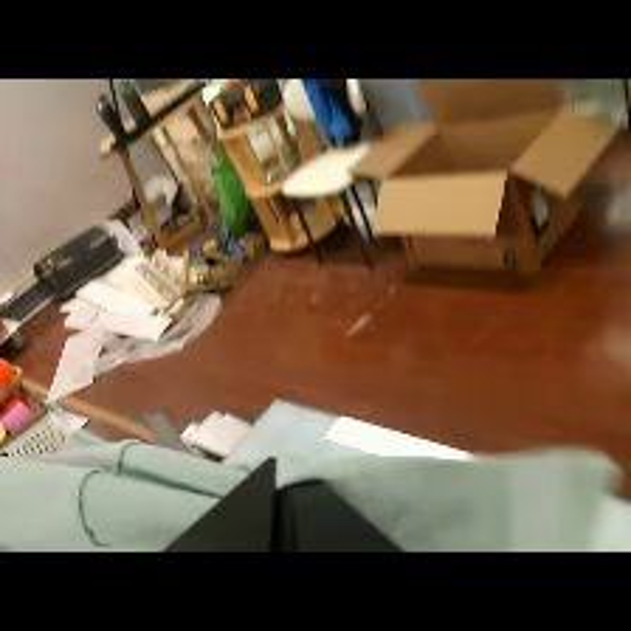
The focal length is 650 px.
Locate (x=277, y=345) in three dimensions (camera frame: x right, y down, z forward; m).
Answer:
(0.007, -0.010, 1.203)

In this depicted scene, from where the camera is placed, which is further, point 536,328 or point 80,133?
point 80,133

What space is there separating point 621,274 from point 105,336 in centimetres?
111.0

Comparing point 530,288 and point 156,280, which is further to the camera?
point 156,280

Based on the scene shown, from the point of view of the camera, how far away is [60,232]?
228.9 centimetres

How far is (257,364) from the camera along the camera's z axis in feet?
3.881

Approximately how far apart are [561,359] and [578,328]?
0.064m

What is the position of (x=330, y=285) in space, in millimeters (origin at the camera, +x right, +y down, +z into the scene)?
(112, -128, 1273)

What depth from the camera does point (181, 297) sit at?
5.033ft

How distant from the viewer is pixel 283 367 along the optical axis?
114.3cm

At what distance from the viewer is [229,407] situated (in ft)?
3.710

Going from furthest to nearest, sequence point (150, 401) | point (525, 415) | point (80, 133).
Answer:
1. point (80, 133)
2. point (150, 401)
3. point (525, 415)

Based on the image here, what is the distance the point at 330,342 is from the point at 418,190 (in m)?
0.305

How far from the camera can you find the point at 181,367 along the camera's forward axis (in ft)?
4.252

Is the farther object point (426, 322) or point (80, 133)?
point (80, 133)

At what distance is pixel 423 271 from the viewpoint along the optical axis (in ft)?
3.832

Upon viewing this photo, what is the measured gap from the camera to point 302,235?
146.2cm

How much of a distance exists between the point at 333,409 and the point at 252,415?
154 mm

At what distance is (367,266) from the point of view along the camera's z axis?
1266mm

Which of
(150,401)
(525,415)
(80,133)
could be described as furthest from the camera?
(80,133)

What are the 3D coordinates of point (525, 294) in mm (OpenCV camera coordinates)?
(389, -87, 1001)

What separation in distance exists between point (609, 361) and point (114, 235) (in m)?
1.475

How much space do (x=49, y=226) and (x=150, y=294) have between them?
35.14 inches
